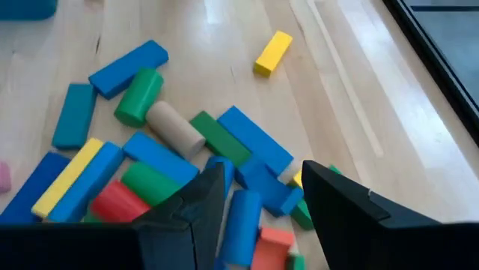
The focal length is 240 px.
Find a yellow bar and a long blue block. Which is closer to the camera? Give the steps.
Yellow bar: pixel (47, 202), depth ≈ 19.6 cm
Long blue block: pixel (260, 143), depth ≈ 26.2 cm
Comparison: 19.6 < 26.2
Closer to the camera: yellow bar
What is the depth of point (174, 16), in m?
0.352
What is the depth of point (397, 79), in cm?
36.6
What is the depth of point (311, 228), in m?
0.233
